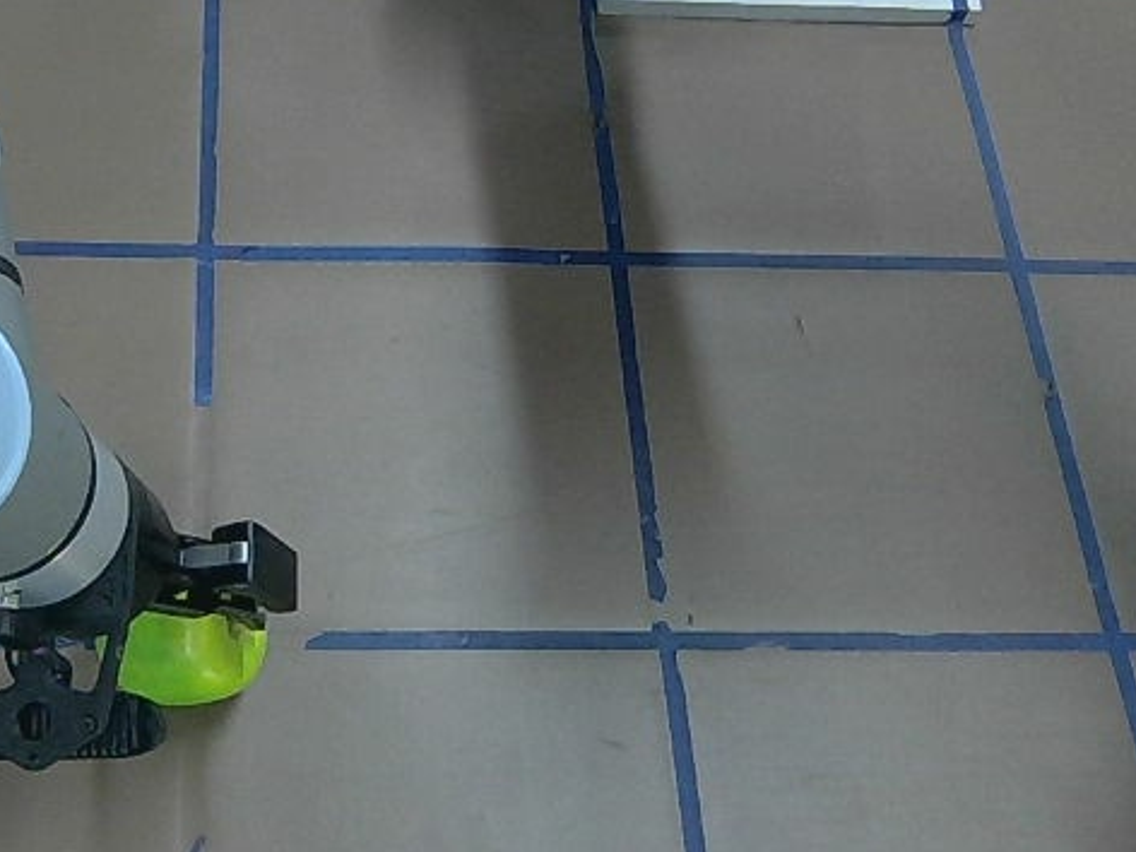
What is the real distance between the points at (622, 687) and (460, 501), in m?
0.13
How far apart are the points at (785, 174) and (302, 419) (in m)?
0.34
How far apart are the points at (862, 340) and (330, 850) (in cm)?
42.3
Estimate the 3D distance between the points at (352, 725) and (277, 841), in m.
0.07
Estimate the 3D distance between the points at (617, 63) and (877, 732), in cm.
44.5
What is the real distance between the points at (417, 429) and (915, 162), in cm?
37.1
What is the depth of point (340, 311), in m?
0.95
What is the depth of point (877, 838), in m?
0.82
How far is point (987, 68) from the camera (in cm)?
107.1
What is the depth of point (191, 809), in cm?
80.7
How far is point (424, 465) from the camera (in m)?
0.91
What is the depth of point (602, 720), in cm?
83.9
